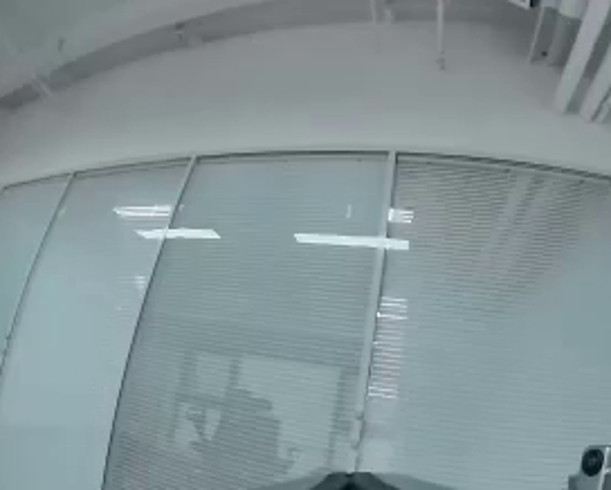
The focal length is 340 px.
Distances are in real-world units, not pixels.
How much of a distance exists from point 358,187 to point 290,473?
1277 millimetres

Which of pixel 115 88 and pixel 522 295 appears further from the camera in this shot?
pixel 115 88

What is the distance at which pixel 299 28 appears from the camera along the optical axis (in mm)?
2467

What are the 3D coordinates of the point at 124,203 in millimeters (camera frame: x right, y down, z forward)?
(-1104, -279, 2027)

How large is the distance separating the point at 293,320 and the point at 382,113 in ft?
3.975

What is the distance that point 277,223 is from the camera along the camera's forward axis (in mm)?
1631

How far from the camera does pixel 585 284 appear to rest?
113.9 cm

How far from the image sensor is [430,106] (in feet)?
5.793

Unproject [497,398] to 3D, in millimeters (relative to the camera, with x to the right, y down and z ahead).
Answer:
(699, 545, 1029)

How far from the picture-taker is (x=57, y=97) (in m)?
3.171

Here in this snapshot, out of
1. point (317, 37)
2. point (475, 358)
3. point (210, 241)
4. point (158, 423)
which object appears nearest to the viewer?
point (475, 358)

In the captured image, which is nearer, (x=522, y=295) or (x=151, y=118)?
(x=522, y=295)

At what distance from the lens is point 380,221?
149.8cm

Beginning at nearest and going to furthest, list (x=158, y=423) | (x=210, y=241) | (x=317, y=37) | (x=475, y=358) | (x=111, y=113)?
(x=475, y=358) → (x=158, y=423) → (x=210, y=241) → (x=317, y=37) → (x=111, y=113)

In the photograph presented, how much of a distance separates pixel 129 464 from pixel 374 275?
1.383 meters

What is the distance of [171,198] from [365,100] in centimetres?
121.0

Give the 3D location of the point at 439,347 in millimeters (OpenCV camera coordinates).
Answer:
(506, 379, 1179)

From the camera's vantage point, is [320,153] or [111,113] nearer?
[320,153]

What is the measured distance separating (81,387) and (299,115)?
6.131 feet

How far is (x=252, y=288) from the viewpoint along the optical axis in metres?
1.497

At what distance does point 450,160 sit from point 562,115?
2.497 feet

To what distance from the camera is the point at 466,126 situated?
1.648 metres

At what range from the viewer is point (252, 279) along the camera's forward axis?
59.76 inches
